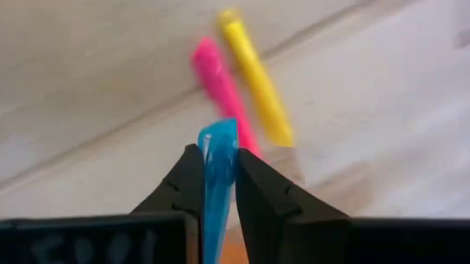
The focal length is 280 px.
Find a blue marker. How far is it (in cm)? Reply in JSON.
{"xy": [218, 142], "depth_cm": 10.6}
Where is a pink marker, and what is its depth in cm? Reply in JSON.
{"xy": [207, 61], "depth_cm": 14.9}
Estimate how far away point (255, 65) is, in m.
0.152
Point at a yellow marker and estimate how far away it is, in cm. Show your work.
Position in the image: (272, 112)
Edge pixels: (247, 83), (267, 75)
Apparent size = sqrt((267 - 247)^2 + (83 - 75)^2) = 22 px
Real size ≈ 1.2 cm
Depth = focal length * real size / apparent size = 280 * 1.2 / 22 = 15.3 cm
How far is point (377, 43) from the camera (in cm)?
16.8
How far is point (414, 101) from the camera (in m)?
0.188
